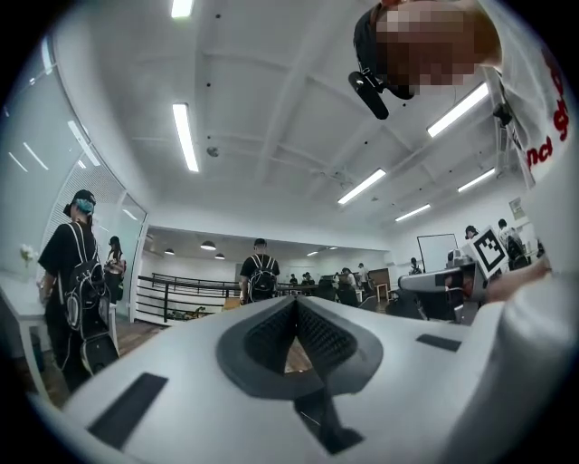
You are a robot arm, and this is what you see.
Give me the depth of the spot at pixel [314, 188].
A) 3.78 metres
B) 5.90 metres
Answer:
A)
Let me know the depth of the spot at pixel [354, 203].
A) 4.15 metres
B) 8.50 metres
C) 5.94 metres
D) 2.90 metres
Answer:
A)
Which of these is closer to the viewer: the spot at pixel [320, 252] or the spot at pixel [281, 226]?
A) the spot at pixel [281, 226]
B) the spot at pixel [320, 252]
Answer:
A)
Let me check the distance from the spot at pixel [388, 178] to the spot at pixel [196, 127].
A) 4.46 metres
B) 1.33 metres
C) 2.43 metres
D) 0.72 metres
Answer:
A)
Is the spot at pixel [280, 120] further away from the camera than the spot at pixel [388, 178]?
A) Yes
B) No
Answer:
B)
how far is it the spot at pixel [280, 120] to the spot at pixel [314, 188]
A) 1.15 metres
B) 2.08 metres
Answer:
B)
Please report the distance between the lens and the spot at pixel [196, 127].
A) 1.86 metres
B) 0.90 metres
Answer:
A)
